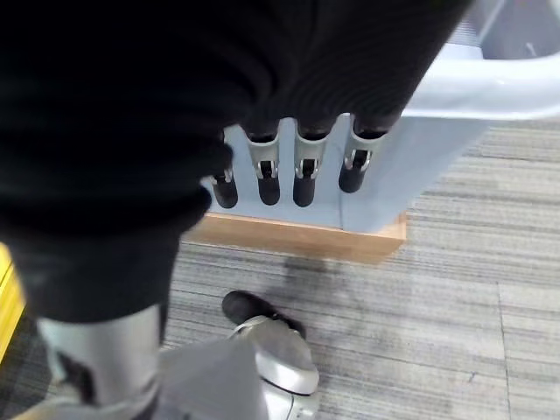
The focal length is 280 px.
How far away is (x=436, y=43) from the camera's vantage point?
6.8cm

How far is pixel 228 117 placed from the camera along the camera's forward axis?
66 mm

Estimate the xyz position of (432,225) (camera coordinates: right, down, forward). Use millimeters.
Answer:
(338, 3, 561)

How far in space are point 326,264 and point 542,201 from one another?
1.476ft

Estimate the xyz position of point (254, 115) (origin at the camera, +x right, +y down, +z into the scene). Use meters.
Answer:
(-0.004, -0.037, 0.092)

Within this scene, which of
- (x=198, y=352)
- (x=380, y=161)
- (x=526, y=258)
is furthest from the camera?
(x=526, y=258)

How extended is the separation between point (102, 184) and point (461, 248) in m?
0.638

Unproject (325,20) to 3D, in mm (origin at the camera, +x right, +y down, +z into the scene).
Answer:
(12, -42, 56)

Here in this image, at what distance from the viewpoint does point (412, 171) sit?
24.6 cm

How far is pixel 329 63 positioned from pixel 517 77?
0.131 m

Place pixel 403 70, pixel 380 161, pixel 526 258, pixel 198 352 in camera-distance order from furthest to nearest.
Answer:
1. pixel 526 258
2. pixel 380 161
3. pixel 198 352
4. pixel 403 70

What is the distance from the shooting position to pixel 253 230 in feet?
1.686

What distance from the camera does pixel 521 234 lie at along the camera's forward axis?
53.2 cm

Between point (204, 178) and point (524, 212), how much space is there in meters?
0.709

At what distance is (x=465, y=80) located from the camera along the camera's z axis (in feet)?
0.455

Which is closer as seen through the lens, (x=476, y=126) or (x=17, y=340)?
(x=476, y=126)

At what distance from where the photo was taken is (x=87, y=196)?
0.062 metres

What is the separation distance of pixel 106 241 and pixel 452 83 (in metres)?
0.172

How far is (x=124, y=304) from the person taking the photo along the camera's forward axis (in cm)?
8.0

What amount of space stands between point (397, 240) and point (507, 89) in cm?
30.0

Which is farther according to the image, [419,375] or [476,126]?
[419,375]

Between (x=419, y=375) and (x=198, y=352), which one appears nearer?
(x=198, y=352)

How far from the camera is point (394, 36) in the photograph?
6.4 centimetres
